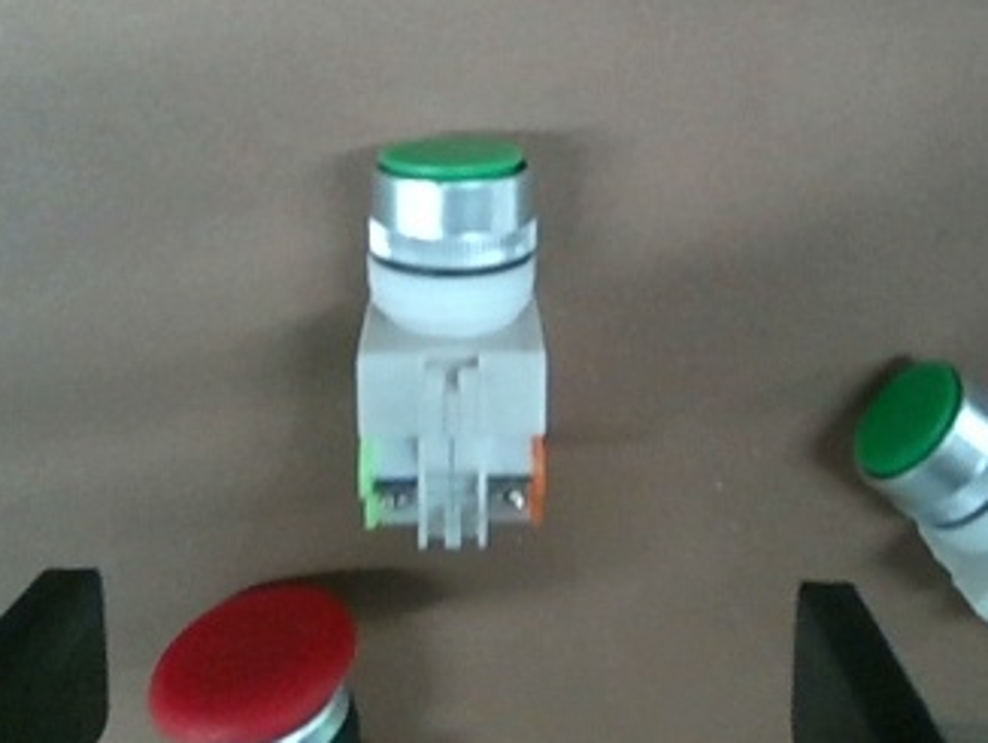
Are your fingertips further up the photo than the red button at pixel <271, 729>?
yes

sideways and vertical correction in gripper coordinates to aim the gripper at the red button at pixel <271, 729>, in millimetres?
left 34 mm, then down 32 mm

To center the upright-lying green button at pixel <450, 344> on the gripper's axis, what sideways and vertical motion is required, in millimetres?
left 2 mm, then up 38 mm

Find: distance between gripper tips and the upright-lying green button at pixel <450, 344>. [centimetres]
4.6 cm

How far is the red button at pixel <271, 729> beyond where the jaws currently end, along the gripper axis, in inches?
1.4 in

